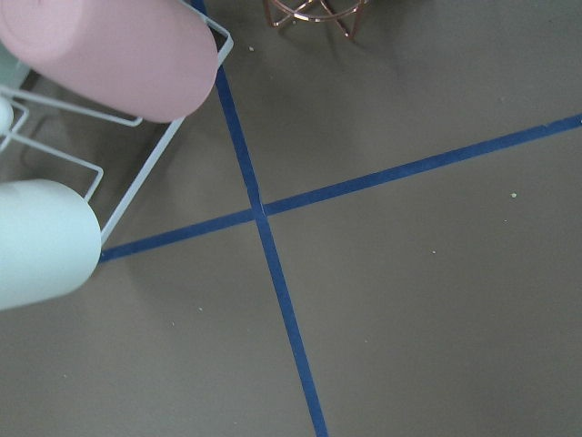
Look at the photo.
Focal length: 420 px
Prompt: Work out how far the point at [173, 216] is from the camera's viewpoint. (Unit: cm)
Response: 34.0 centimetres

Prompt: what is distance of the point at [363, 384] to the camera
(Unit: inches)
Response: 13.5 inches

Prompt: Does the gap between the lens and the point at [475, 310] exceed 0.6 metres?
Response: no

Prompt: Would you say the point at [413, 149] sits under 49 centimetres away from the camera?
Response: yes

